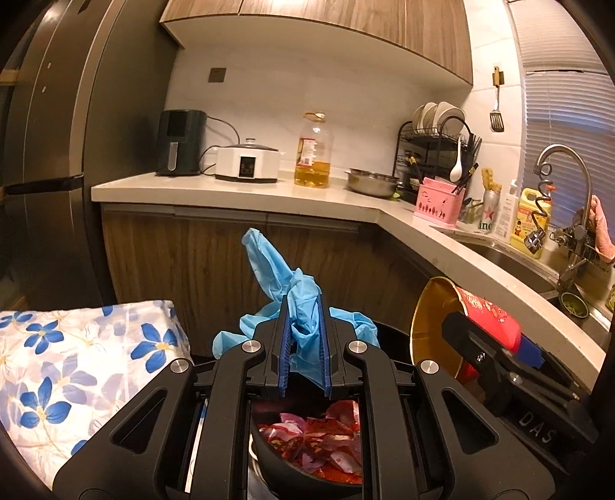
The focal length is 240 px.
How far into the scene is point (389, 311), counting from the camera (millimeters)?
618 millimeters.

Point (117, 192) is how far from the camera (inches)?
21.9 inches.

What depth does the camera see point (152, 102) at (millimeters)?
782 millimeters.

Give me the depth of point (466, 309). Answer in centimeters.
11.0 centimeters.

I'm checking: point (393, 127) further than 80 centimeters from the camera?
Yes.

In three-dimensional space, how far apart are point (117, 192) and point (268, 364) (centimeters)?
78.7 centimeters.

